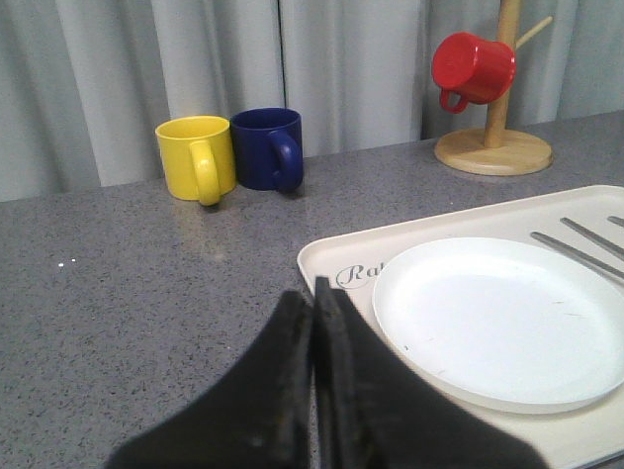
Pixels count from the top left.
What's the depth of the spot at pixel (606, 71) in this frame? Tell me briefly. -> The spot at pixel (606, 71) is at a depth of 0.758m.
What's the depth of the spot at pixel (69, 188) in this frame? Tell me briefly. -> The spot at pixel (69, 188) is at a depth of 0.667m.
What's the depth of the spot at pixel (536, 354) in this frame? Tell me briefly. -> The spot at pixel (536, 354) is at a depth of 0.345m.
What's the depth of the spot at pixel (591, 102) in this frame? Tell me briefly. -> The spot at pixel (591, 102) is at a depth of 0.780m.
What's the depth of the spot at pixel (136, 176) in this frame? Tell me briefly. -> The spot at pixel (136, 176) is at a depth of 0.647m.
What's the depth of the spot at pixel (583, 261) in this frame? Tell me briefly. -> The spot at pixel (583, 261) is at a depth of 0.435m.
